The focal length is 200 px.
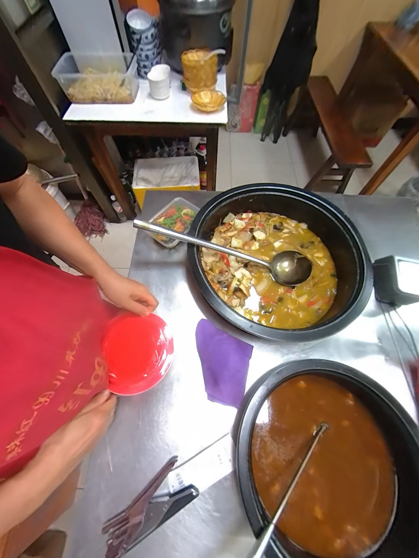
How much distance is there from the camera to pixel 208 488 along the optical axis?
0.40 m

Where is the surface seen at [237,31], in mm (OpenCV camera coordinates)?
(210, -1845, 1521)

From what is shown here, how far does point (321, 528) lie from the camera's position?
1.261 feet

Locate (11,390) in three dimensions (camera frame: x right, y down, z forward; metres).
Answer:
(-0.197, 0.111, 0.204)

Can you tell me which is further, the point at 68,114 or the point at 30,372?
the point at 68,114

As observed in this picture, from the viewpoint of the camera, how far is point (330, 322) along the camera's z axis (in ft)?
1.55

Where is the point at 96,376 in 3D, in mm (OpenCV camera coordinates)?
(-182, 158, 331)

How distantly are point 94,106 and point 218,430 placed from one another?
4.975ft

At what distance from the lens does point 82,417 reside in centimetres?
34.4

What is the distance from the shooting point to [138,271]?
57.8 centimetres

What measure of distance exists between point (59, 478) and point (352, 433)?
21.91 inches

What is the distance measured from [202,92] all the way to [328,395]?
4.486 feet

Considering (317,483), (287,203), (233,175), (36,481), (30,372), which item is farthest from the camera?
(233,175)

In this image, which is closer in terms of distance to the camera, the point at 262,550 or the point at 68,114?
the point at 262,550

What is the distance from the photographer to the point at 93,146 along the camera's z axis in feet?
3.67

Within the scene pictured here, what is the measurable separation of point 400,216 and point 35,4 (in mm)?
1641

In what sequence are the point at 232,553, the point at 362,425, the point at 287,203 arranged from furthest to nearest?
1. the point at 287,203
2. the point at 362,425
3. the point at 232,553

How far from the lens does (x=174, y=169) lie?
140.4cm

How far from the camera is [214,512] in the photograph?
38.3 cm

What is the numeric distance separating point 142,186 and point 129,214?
364 millimetres

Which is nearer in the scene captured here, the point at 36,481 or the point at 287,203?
the point at 36,481

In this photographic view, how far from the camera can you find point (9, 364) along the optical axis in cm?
19.8

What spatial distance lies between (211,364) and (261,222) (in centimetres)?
50.0
